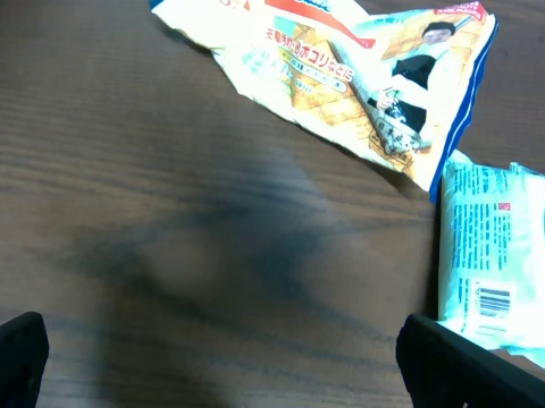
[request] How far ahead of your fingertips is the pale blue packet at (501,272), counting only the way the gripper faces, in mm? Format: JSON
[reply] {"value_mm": 77}
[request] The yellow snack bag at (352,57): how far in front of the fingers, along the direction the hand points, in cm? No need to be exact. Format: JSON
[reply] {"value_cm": 16}
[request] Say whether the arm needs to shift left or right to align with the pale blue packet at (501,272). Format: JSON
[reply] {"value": "right"}
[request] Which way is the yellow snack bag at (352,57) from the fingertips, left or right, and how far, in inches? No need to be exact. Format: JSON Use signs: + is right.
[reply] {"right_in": 3}
